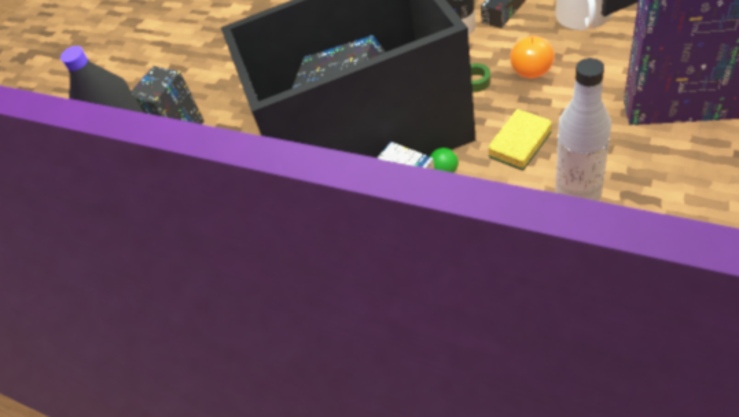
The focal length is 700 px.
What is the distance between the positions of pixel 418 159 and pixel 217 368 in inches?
17.90

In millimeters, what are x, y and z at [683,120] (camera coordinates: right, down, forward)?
(440, -127, 1035)

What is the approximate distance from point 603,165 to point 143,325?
0.607 meters

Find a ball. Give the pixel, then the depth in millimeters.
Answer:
(445,161), 1016 millimeters

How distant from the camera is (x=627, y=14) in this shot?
1193mm

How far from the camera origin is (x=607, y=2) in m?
1.027

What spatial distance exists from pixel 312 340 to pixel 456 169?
602mm

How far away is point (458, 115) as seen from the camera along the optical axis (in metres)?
1.025

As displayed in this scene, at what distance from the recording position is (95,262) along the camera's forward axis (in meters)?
0.527

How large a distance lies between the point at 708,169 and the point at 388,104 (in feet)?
1.422

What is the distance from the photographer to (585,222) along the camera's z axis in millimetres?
276

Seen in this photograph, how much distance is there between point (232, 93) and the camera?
1.240 m

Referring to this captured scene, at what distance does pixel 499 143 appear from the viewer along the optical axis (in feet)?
3.402

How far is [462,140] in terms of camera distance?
42.08 inches

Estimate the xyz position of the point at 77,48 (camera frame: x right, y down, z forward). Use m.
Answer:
(-0.385, -0.211, 0.876)
